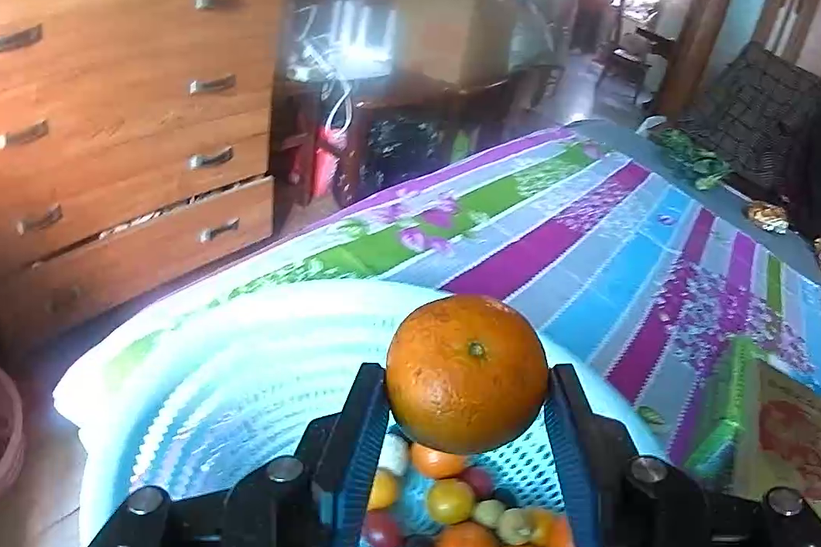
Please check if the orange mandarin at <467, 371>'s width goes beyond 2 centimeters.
Yes.
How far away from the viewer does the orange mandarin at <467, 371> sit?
Approximately 0.104 meters.
